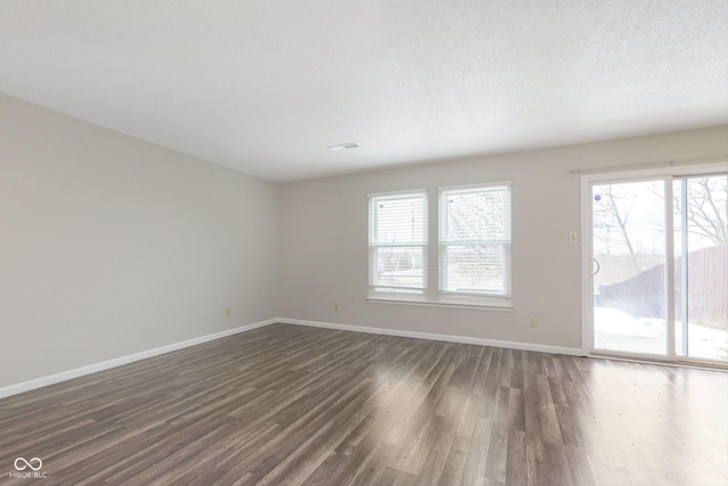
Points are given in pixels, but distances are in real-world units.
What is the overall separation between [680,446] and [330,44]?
141 inches

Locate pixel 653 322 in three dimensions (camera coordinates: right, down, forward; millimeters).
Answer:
(3480, 957, 3697)

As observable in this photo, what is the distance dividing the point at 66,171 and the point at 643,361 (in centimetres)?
678

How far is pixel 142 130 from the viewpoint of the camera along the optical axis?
361 centimetres

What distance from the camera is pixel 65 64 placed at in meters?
2.33

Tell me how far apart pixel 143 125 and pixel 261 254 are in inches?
109

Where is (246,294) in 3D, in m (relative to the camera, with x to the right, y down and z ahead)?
(-2.06, 0.89, 5.38)

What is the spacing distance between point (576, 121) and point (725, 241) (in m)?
2.23

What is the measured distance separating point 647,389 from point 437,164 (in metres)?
3.58

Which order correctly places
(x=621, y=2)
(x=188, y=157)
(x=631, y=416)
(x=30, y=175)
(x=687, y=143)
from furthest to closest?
(x=188, y=157)
(x=687, y=143)
(x=30, y=175)
(x=631, y=416)
(x=621, y=2)

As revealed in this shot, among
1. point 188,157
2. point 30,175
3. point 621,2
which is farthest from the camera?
point 188,157

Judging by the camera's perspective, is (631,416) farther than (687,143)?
No

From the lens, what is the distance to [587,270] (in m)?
3.92

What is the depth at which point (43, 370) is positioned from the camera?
3.00 m

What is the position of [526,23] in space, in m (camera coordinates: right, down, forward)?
(1.00, -1.35, 1.89)

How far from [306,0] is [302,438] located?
277cm

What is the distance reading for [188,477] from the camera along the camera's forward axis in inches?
69.4

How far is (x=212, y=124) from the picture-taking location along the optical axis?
3.44 meters

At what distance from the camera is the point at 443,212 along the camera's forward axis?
188 inches

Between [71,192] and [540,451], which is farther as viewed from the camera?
[71,192]

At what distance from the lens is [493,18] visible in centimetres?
186

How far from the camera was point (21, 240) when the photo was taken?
287 centimetres
